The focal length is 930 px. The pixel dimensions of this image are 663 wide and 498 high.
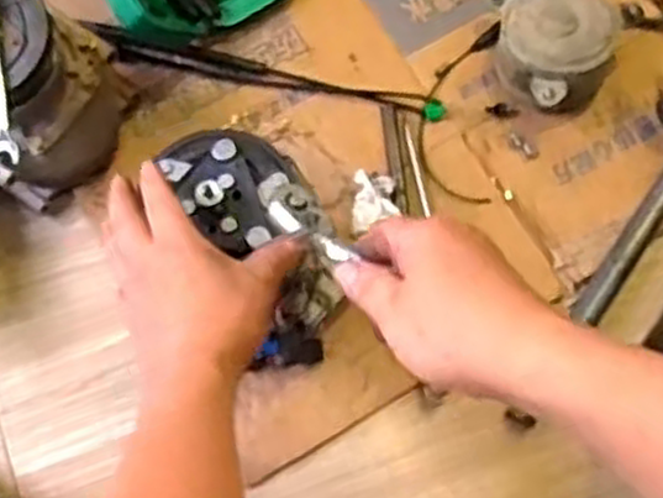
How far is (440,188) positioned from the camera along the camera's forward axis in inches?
33.35

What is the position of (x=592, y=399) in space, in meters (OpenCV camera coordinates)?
(0.103, 0.060, 0.374)

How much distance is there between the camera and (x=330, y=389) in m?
0.79

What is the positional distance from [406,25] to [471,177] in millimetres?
162

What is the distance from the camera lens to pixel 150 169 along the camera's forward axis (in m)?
0.59

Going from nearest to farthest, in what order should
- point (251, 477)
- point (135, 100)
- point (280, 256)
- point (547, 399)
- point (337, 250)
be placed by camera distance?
1. point (547, 399)
2. point (337, 250)
3. point (280, 256)
4. point (251, 477)
5. point (135, 100)

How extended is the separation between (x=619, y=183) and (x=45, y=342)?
21.33 inches

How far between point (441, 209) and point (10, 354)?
404 mm

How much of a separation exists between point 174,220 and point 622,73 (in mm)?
523

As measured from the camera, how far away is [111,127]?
797mm

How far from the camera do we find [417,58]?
88.4 cm

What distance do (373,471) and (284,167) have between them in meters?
0.29

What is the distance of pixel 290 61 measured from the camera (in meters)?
0.89

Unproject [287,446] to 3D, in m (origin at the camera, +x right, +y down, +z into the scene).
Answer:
(-0.037, 0.166, 0.774)

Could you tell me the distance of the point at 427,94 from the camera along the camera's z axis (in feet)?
2.88

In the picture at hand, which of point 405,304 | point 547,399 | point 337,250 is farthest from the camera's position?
point 337,250

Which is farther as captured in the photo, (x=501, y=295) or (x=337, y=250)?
(x=337, y=250)

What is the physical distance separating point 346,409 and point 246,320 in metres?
0.29

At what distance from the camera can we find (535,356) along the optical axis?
1.261 ft

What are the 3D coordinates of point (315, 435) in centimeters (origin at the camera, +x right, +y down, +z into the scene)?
(-1.4, 15.8, 78.2)

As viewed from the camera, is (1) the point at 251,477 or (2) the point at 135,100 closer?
(1) the point at 251,477

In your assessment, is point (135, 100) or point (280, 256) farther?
point (135, 100)

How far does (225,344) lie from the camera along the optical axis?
1.658 feet
